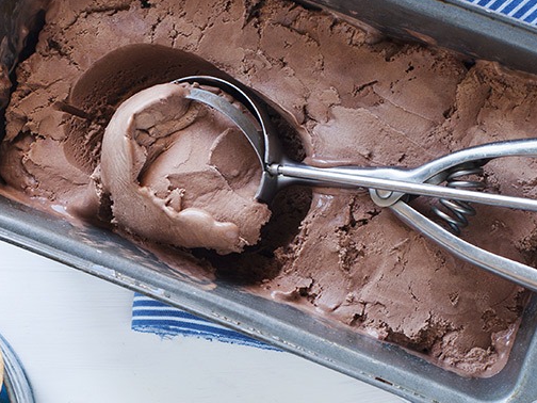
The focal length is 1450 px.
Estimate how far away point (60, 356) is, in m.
0.563
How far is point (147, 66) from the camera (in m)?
0.532
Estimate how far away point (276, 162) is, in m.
0.516
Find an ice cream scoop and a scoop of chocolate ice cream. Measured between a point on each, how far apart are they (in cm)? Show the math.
Ice cream scoop: pixel (473, 163), depth ≈ 49.4 cm
Scoop of chocolate ice cream: pixel (181, 174), depth ≈ 51.4 cm
Gap in the image plane ≈ 10.0 cm
Depth gap = 51.4 - 49.4 = 2.0 cm
Straight-line distance = sqrt(gap in the image plane^2 + depth gap^2) = sqrt(10.0^2 + 2.0^2) = 10.2 cm
